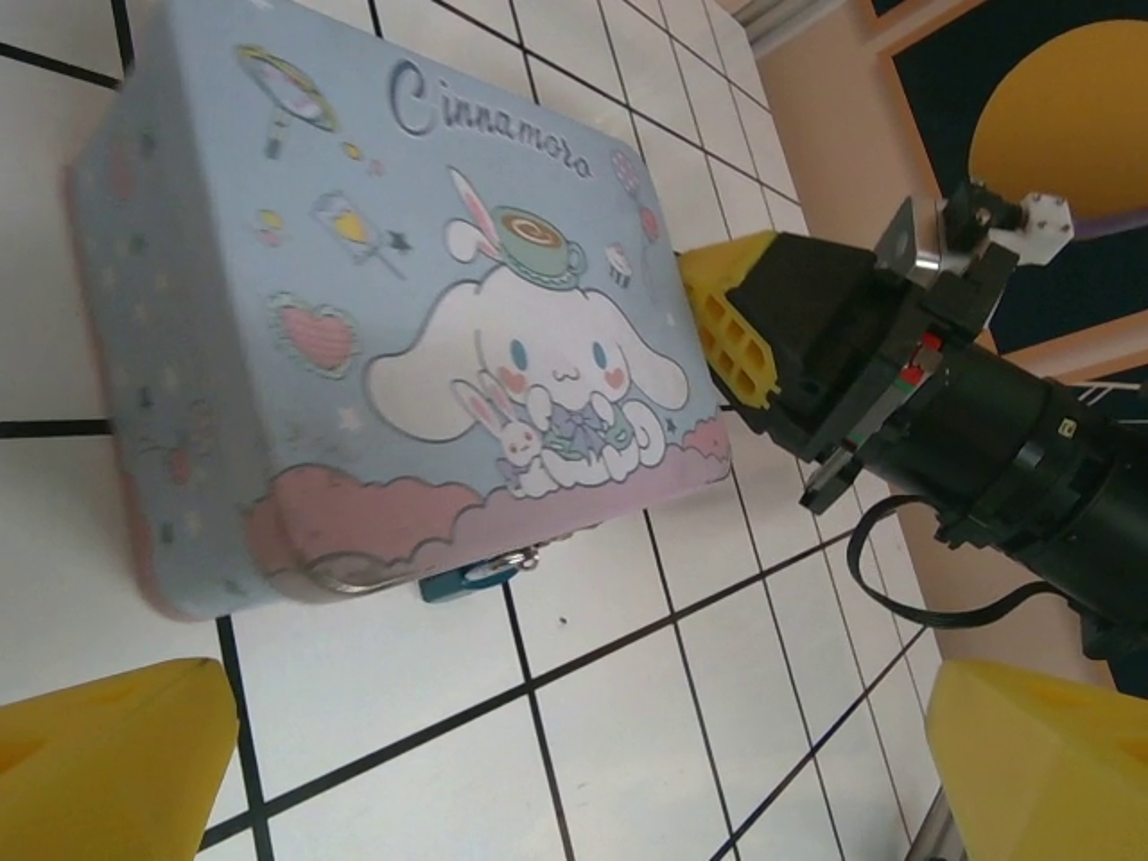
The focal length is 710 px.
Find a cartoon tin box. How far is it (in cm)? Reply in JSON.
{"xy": [400, 354], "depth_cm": 15.0}
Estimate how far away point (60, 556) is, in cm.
15.7
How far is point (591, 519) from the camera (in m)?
0.183
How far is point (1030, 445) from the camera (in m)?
0.217
